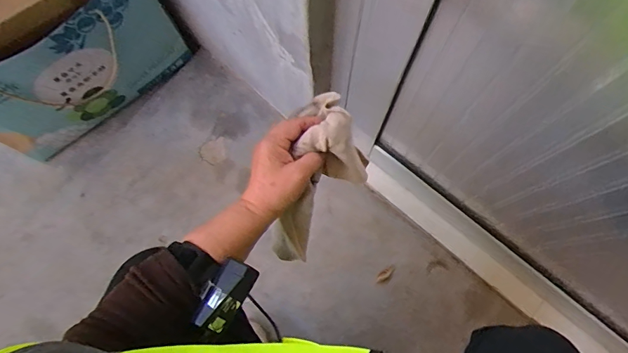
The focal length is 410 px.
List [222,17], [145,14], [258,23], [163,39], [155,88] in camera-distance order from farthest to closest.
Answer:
[155,88], [163,39], [145,14], [222,17], [258,23]

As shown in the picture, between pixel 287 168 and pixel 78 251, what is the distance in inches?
26.01

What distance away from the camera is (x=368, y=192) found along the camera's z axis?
86.2 centimetres

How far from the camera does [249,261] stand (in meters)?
0.858

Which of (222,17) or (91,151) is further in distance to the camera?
(91,151)

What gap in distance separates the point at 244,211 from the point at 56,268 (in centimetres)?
65.8

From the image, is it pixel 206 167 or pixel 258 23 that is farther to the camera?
pixel 206 167

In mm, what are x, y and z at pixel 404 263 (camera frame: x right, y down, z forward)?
(183, 174, 830)

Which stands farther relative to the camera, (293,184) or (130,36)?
(130,36)

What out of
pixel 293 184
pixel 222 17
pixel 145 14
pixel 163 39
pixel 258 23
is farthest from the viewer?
pixel 163 39

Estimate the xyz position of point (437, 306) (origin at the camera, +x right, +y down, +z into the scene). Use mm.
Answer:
(238, 250, 792)

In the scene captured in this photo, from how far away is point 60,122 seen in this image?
2.887 ft

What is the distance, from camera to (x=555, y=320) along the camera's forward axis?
0.798 m

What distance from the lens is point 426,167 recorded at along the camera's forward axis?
726mm

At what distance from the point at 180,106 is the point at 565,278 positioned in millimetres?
830

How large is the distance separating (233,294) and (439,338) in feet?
1.796

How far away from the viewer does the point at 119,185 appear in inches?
37.07

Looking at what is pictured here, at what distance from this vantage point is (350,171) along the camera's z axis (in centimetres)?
47.6

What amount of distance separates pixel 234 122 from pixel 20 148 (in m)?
0.470

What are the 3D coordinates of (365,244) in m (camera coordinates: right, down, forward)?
(0.105, 0.138, 0.842)

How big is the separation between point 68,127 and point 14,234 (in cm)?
26.0

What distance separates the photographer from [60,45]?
2.271 ft

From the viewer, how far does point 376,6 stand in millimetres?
452
